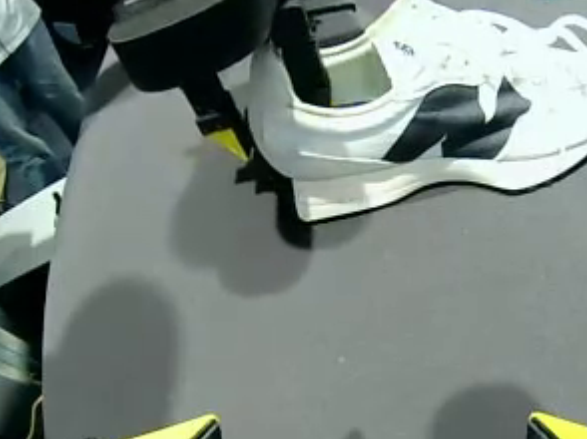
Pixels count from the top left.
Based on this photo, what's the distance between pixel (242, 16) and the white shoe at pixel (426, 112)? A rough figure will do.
The distance of pixel (242, 16) from the white shoe at pixel (426, 112) is about 13 cm.
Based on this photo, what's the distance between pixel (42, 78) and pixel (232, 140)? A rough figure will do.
The distance of pixel (42, 78) from pixel (232, 140) is about 121 cm.
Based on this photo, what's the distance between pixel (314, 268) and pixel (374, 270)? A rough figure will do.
The distance of pixel (314, 268) from pixel (374, 270) is about 4 cm.
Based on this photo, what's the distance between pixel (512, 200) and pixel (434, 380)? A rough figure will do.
The distance of pixel (512, 200) from pixel (434, 380) is about 14 cm.
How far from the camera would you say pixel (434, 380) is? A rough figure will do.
Relative to the camera, pixel (434, 380) sits at a depth of 22 cm.
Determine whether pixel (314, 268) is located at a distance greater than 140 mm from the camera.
Yes.
